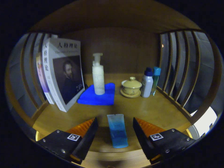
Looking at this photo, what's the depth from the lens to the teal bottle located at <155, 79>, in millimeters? 285 mm
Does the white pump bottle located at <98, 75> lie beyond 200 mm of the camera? Yes
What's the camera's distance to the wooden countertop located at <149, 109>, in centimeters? 22.2 cm
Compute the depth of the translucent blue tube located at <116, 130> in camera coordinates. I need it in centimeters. 13.2 cm
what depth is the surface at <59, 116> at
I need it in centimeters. 18.5 cm
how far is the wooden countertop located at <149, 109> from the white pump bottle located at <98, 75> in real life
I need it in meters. 0.229 m
